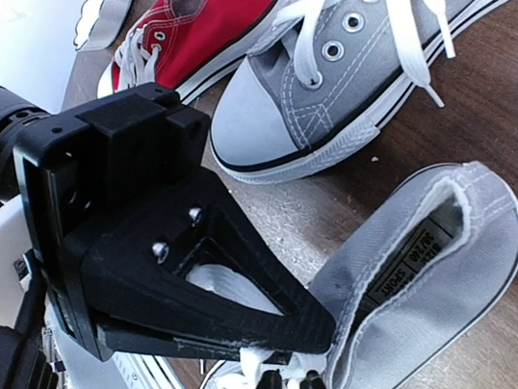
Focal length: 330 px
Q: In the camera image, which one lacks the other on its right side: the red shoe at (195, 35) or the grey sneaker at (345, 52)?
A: the grey sneaker
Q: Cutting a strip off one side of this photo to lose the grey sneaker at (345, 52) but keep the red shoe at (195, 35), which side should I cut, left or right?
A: right
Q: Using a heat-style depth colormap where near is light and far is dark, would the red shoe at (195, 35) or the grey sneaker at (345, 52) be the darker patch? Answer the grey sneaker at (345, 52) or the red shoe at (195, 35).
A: the red shoe
